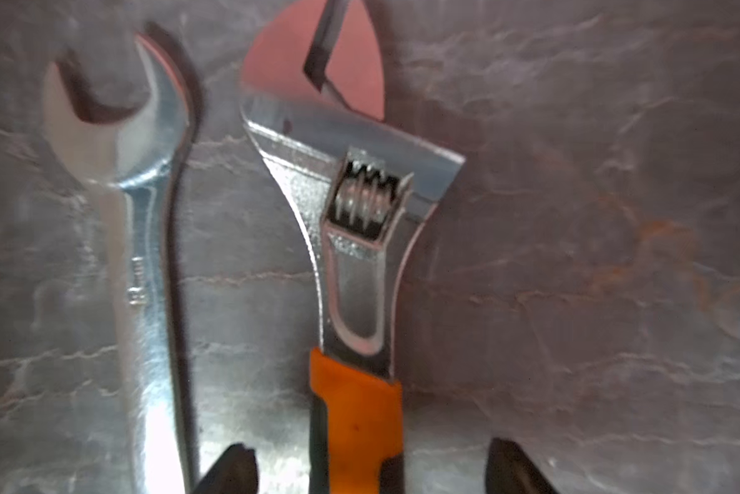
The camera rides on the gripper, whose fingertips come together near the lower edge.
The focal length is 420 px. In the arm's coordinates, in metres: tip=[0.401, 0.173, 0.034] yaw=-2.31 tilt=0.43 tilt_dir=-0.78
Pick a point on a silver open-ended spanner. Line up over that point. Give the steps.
Silver open-ended spanner: at (121, 156)
Going straight down, the gripper lands at: (368, 464)
Gap right in the image: about -0.062 m
Gap up in the image: about 0.067 m
Image right, in the arm's axes = (cos(yaw), sin(yaw)) = (cos(-2.31), sin(-2.31)) = (-0.674, -0.739)
Image up, in the arm's axes = (-sin(yaw), cos(yaw)) = (0.739, -0.674)
Move = gap right * image right + gap up * image up = -0.062 * (-0.674, -0.739) + 0.067 * (0.739, -0.674) = (0.091, 0.001) m
Goal = tip + move = (0.401, 0.173) + (0.091, 0.001) = (0.492, 0.174) m
Distance to move = sqrt(0.091^2 + 0.001^2) = 0.091 m
Lined up already (within 0.02 m)? 0.091 >= 0.02, so no
